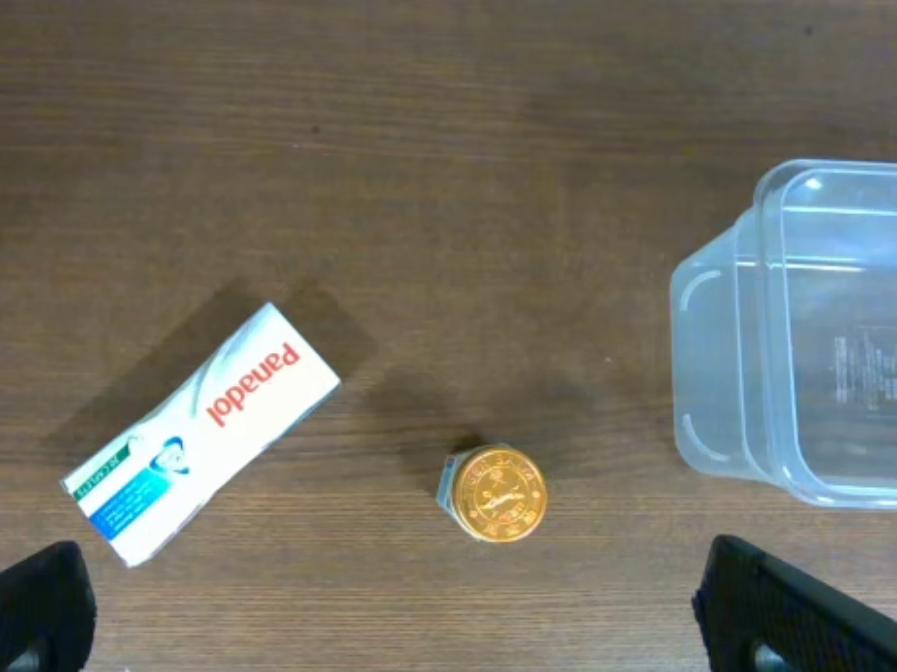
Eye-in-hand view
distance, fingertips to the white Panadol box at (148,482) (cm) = 20.8
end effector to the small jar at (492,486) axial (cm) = 14.0
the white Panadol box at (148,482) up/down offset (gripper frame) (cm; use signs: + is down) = 9.8
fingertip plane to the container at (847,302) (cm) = 24.8
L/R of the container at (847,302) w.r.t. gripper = right
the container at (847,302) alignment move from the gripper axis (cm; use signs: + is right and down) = (24.3, 5.4)
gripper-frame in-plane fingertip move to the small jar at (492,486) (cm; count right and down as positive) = (3.8, 9.3)
